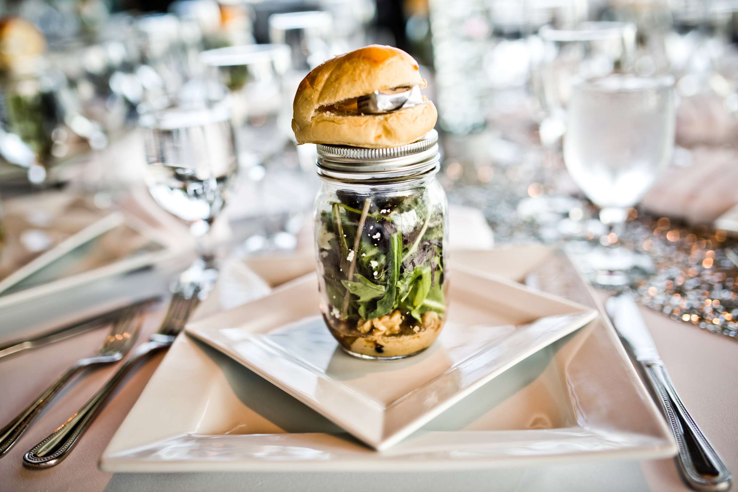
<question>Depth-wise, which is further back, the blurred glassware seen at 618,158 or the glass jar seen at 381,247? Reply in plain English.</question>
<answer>Ranking the blurred glassware seen at 618,158 and the glass jar seen at 381,247 by depth, the farther comes out as the blurred glassware.</answer>
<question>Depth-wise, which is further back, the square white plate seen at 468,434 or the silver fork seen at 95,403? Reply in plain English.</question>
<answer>Ranking the square white plate seen at 468,434 and the silver fork seen at 95,403 by depth, the farther comes out as the silver fork.</answer>
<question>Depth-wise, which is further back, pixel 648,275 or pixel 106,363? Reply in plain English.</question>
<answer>Ranking pixel 648,275 and pixel 106,363 by depth, the farther comes out as pixel 648,275.</answer>
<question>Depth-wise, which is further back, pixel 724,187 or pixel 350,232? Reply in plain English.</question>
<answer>Ranking pixel 724,187 and pixel 350,232 by depth, the farther comes out as pixel 724,187.</answer>
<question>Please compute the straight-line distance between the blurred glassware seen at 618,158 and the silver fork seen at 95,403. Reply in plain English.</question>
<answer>The segment joining the blurred glassware seen at 618,158 and the silver fork seen at 95,403 has a length of 40.2 cm.</answer>
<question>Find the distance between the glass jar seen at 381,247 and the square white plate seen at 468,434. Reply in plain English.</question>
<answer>The distance from the glass jar seen at 381,247 to the square white plate seen at 468,434 is 11.3 cm.</answer>
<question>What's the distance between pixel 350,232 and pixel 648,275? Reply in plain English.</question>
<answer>Pixel 350,232 and pixel 648,275 are 25.9 cm apart.</answer>
